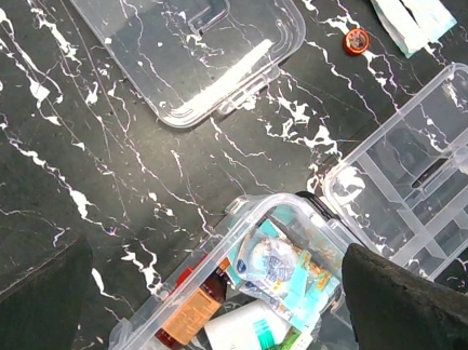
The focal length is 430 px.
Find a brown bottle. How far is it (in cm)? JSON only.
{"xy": [189, 319], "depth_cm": 37.5}
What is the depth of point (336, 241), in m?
0.32
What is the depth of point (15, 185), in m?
0.39
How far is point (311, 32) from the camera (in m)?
0.43
